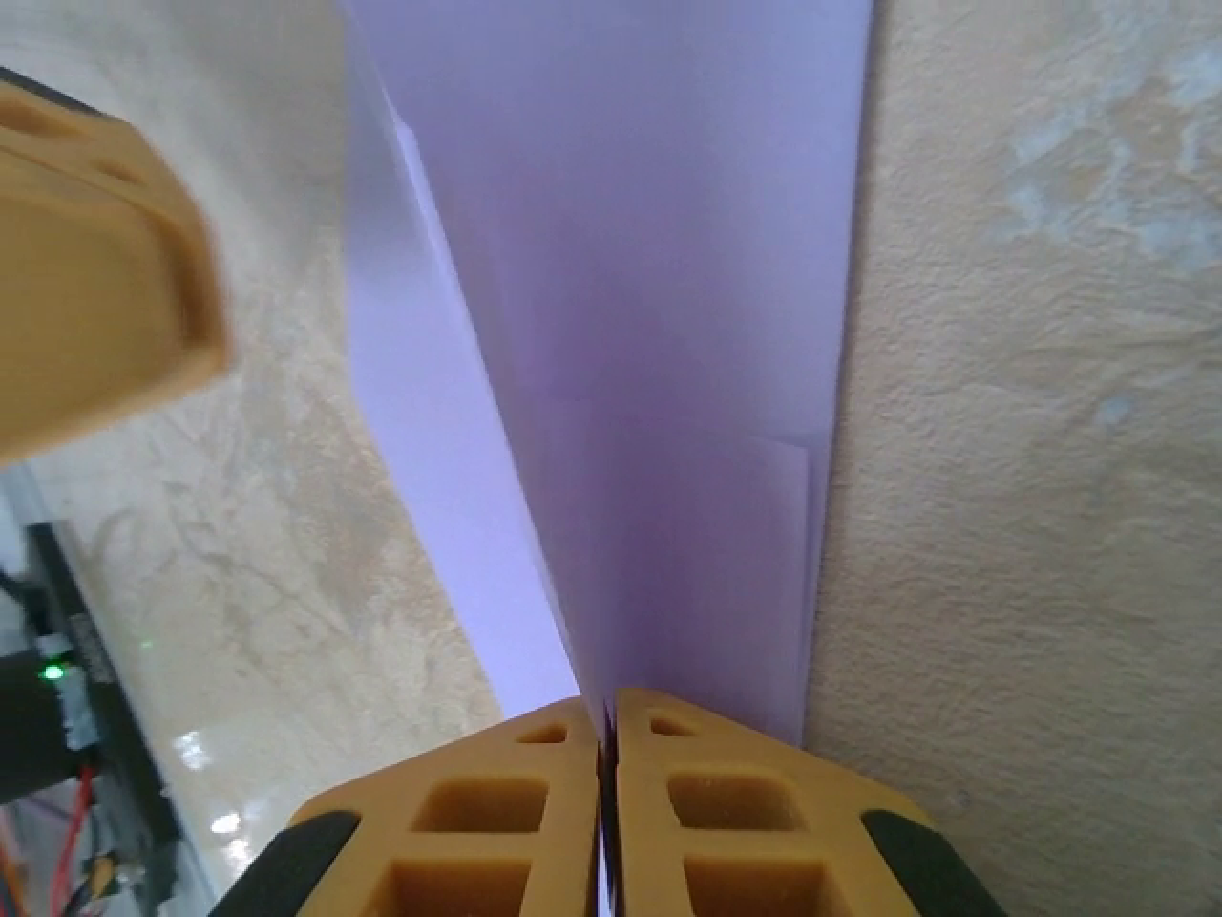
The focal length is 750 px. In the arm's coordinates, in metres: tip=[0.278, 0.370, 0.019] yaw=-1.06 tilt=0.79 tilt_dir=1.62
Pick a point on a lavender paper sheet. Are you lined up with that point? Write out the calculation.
Lavender paper sheet: pixel (634, 167)
Spot straight below the gripper: (650, 704)
Error right in the picture ≈ -0.001 m
Error up in the picture ≈ 0.067 m
Picture right, in the arm's axes = (cos(yaw), sin(yaw)) = (cos(-1.06), sin(-1.06)) = (0.489, -0.872)
Picture up, in the arm's axes = (-sin(yaw), cos(yaw)) = (0.872, 0.489)
Move = error right × picture right + error up × picture up = -0.001 × (0.489, -0.872) + 0.067 × (0.872, 0.489) = (0.058, 0.034) m
Target = tip + move = (0.278, 0.370) + (0.058, 0.034) = (0.336, 0.404) m
Length of the move = √(0.058² + 0.034²) = 0.067 m
Lined up (within 0.02 m)? 0.067 ≥ 0.02, so no
